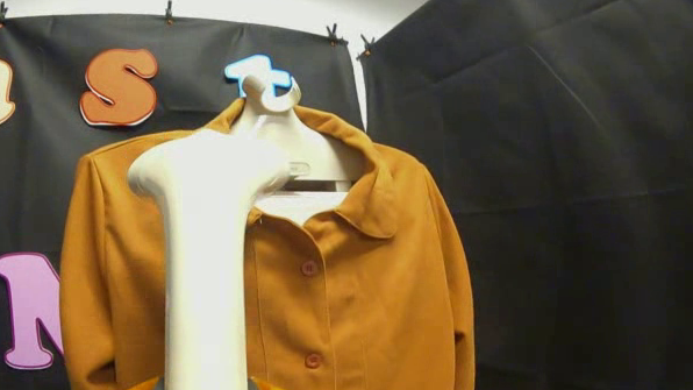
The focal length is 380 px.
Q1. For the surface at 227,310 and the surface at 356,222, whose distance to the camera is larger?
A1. the surface at 356,222

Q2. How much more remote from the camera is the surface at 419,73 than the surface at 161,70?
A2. 20.2 centimetres

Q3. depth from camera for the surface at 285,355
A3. 31.2 centimetres

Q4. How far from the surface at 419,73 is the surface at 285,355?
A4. 98.5 centimetres

